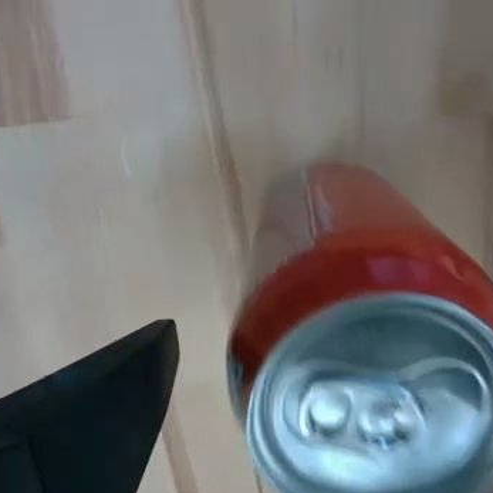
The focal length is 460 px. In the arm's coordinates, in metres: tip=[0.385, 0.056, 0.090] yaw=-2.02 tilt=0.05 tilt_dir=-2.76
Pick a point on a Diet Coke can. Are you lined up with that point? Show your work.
Diet Coke can: pixel (378, 391)
Where the gripper would land: (345, 340)
Offset right in the picture: about 0.004 m
Offset up in the picture: about 0.000 m
Picture right, in the arm's axes = (cos(yaw), sin(yaw)) = (cos(-2.02), sin(-2.02)) = (-0.434, -0.901)
Picture up, in the arm's axes = (-sin(yaw), cos(yaw)) = (0.901, -0.434)
Move = offset right * picture right + offset up * picture up = 0.004 * (-0.434, -0.901) + 0.000 * (0.901, -0.434) = (-0.002, -0.004) m
Target = tip + move = (0.385, 0.056) + (-0.002, -0.004) = (0.383, 0.052) m
Length of the move = sqrt((-0.002)^2 + (-0.004)^2) = 0.004 m
Lined up (within 0.02 m)? 0.004 < 0.02, so yes
